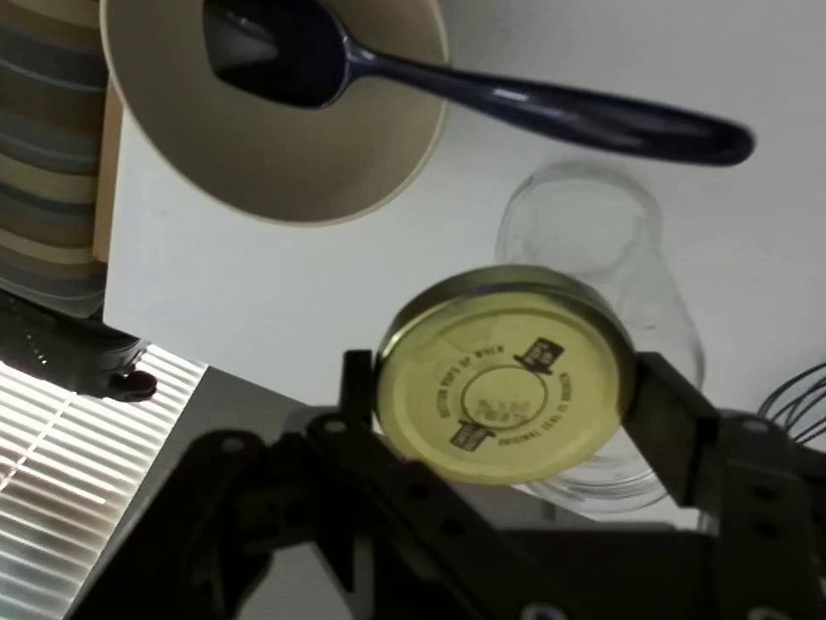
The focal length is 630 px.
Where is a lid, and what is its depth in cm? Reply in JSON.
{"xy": [505, 356], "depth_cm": 14.9}
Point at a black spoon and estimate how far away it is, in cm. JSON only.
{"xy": [287, 54], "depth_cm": 28.8}
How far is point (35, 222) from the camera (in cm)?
48.5
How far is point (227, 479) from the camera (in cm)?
10.3
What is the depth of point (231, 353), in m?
0.47
